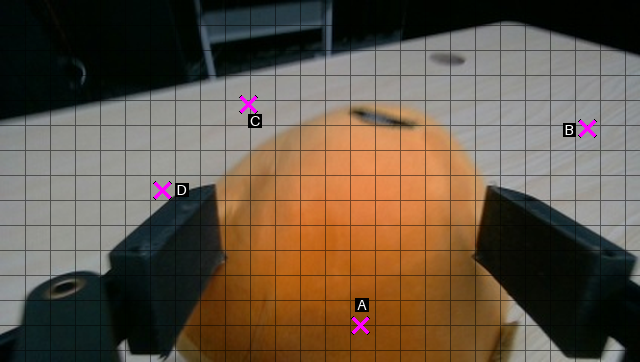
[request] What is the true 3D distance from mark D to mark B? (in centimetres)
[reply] 40.2cm
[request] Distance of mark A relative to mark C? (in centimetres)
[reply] 31.7cm
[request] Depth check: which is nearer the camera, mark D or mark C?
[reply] mark D
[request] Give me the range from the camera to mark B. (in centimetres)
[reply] 32.4cm
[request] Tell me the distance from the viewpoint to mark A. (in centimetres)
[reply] 8.5cm
